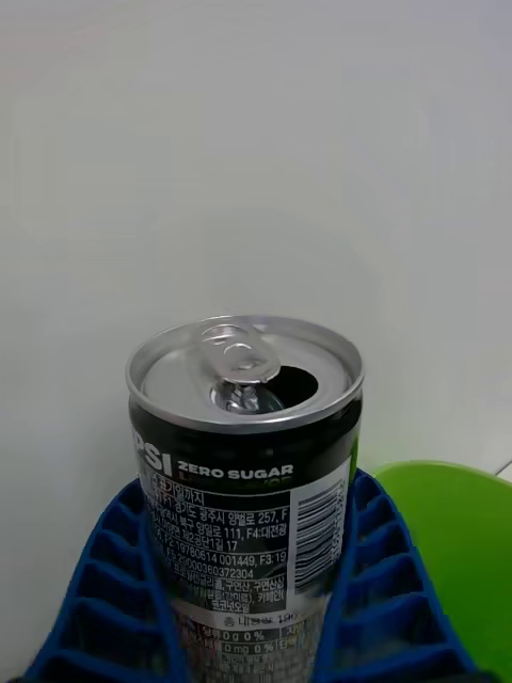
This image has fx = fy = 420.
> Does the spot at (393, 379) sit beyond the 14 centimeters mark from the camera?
yes
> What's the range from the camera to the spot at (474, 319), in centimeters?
The spot at (474, 319) sits about 36.3 centimeters away.
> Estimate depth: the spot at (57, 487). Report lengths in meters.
Roughly 0.188 meters from the viewpoint.
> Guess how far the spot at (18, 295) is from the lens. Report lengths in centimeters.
The spot at (18, 295) sits about 15.3 centimeters away.
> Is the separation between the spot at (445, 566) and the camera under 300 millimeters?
no
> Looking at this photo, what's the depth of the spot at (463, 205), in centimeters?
Depth: 29.1 centimeters.
